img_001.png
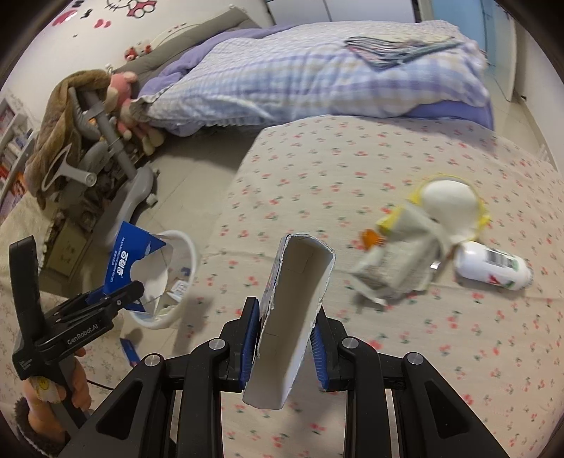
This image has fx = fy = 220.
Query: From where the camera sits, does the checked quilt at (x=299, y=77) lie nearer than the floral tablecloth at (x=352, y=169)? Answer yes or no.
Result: no
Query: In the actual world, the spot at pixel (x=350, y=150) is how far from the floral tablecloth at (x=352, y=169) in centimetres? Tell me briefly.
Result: It comes to 4.4 centimeters.
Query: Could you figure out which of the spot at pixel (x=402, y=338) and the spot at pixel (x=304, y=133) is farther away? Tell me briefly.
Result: The spot at pixel (x=304, y=133) is further away.
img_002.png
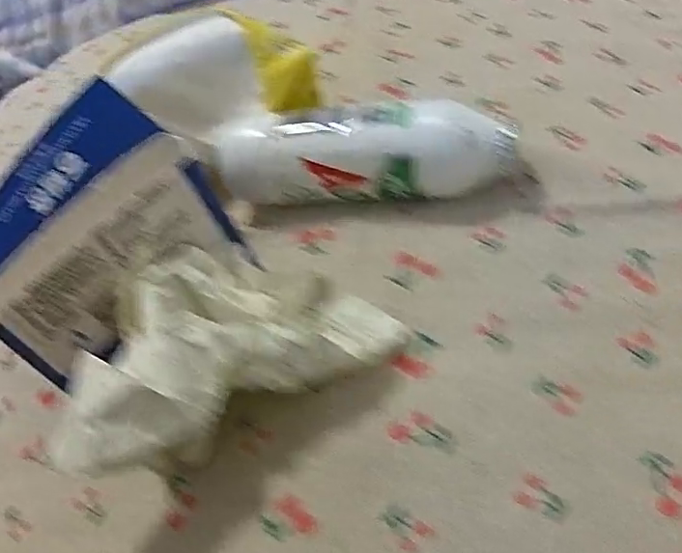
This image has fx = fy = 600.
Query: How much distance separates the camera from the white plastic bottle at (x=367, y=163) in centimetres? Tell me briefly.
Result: Maybe 22.2 centimeters.
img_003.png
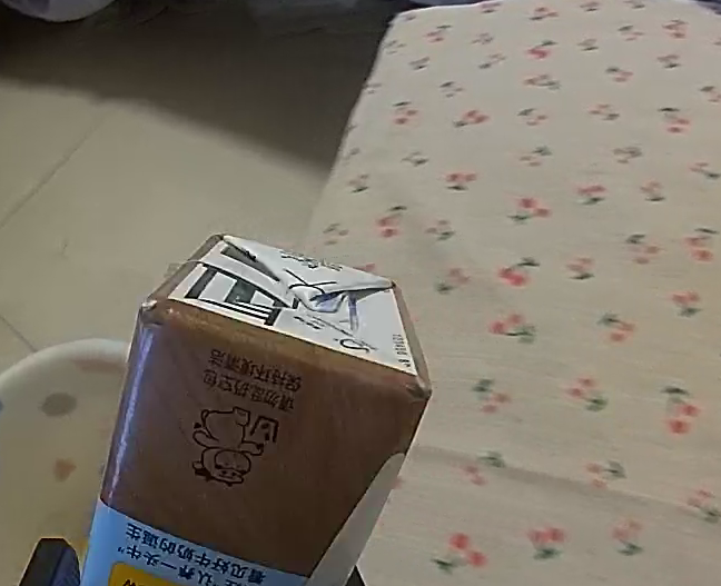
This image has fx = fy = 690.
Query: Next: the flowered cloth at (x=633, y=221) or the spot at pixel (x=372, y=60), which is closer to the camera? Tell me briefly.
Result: That's the flowered cloth at (x=633, y=221).
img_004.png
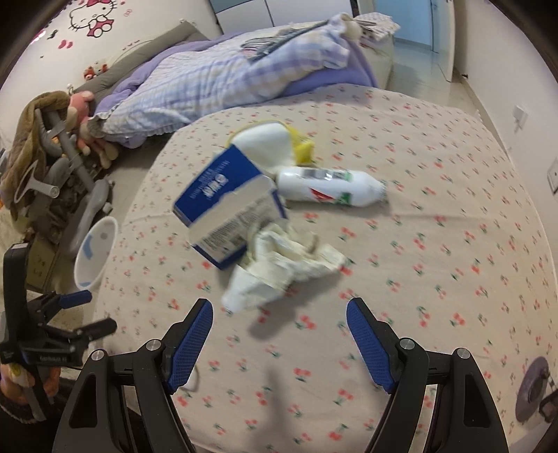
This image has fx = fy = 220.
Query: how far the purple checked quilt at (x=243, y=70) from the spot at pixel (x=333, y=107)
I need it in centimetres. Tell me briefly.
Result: It's about 22.1 centimeters.
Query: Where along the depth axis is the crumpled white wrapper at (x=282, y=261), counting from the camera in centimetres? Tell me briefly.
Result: Looks like 16.7 centimeters.
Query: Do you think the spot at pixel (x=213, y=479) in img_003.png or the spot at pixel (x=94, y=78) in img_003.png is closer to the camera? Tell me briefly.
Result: The spot at pixel (x=213, y=479) in img_003.png, I think.
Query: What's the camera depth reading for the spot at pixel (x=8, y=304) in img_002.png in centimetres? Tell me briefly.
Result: About 18.0 centimeters from the camera.
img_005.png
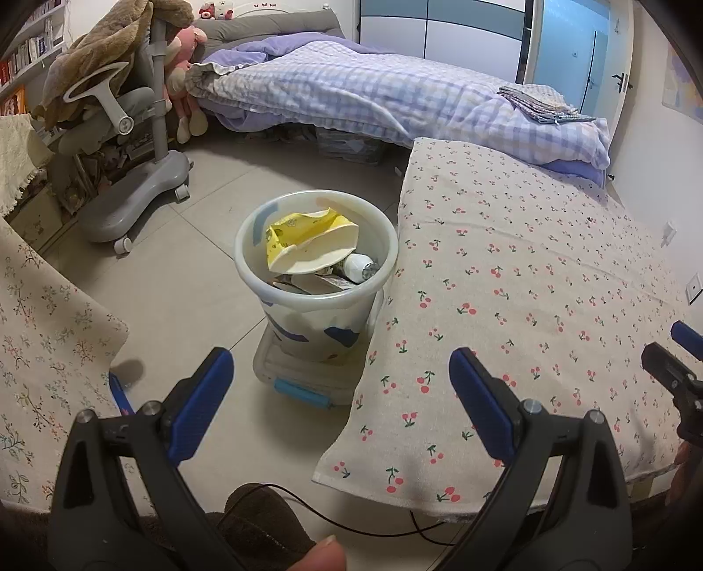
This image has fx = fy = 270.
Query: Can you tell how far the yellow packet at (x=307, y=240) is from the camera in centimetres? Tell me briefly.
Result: Maybe 33.7 centimeters.
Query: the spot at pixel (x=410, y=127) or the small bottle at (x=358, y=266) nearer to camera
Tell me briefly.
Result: The small bottle at (x=358, y=266) is nearer.
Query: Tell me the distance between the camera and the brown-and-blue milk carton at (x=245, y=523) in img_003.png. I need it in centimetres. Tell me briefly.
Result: Roughly 7.9 centimeters from the viewpoint.
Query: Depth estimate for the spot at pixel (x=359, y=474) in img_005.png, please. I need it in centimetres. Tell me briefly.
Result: That's 15.1 centimeters.
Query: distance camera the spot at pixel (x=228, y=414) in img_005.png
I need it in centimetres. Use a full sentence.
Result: The spot at pixel (x=228, y=414) in img_005.png sits about 44.2 centimeters away.
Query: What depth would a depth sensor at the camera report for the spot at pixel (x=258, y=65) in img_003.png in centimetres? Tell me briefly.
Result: I'd estimate 101.7 centimeters.
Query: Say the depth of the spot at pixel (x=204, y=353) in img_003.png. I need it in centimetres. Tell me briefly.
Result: Maybe 7.5 centimeters.
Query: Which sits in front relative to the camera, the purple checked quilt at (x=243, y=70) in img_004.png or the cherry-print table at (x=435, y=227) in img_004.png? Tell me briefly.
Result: The cherry-print table, by the look of it.
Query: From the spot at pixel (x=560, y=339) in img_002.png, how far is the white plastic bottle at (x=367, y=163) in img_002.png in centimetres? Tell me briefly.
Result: That's roughly 9.4 centimeters.
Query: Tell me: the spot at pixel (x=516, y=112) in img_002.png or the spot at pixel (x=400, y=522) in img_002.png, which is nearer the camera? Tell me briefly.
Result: the spot at pixel (x=400, y=522) in img_002.png
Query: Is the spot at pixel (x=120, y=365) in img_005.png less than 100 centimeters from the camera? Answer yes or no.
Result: yes
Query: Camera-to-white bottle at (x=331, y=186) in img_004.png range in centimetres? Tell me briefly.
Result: It's roughly 20.9 centimeters from the lens.
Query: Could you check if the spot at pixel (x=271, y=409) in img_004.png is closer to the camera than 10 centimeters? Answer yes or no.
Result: no
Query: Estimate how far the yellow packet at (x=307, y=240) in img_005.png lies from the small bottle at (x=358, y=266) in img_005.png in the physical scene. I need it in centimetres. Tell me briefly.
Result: Just about 7.2 centimeters.
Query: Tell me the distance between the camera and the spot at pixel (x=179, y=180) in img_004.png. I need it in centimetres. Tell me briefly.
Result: About 33.3 centimeters from the camera.
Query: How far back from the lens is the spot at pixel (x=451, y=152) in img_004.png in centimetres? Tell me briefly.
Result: 23.4 centimeters or so.
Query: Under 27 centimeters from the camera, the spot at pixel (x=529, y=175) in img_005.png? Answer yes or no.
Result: no
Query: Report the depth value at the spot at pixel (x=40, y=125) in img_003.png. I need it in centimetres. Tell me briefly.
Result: Roughly 112.1 centimeters.
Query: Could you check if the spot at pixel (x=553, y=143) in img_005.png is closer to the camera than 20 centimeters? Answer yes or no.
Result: no
